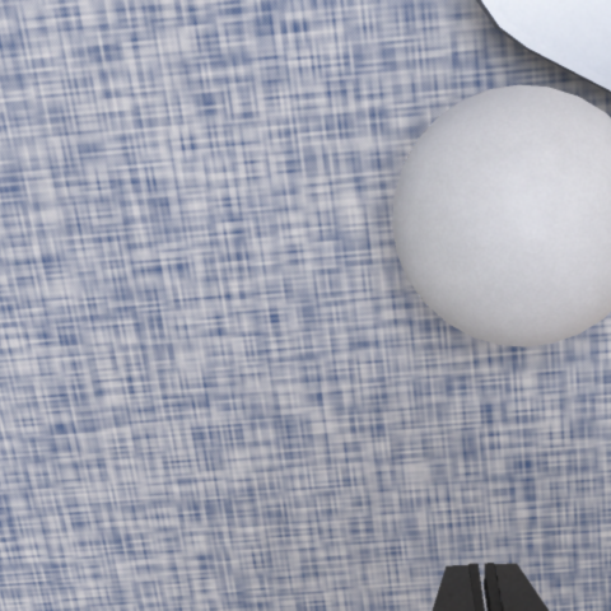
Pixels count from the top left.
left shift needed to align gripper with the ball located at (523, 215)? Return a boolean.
false
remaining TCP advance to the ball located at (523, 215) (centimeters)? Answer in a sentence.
Looking down the gripper's axis, the fingertips are behind the ball located at (523, 215) by 9.1 centimeters.
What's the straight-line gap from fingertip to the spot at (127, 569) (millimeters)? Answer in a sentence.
Right now, the spot at (127, 569) is 215 millimeters from the gripper tips.
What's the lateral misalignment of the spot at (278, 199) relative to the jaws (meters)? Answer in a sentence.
Compared with the fingertips, the spot at (278, 199) sits off to the side by 0.046 meters to the left.
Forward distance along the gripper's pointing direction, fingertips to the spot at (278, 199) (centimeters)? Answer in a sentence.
Only counting the approach direction, the spot at (278, 199) is forward of the fingertip plane by 15.9 centimeters.
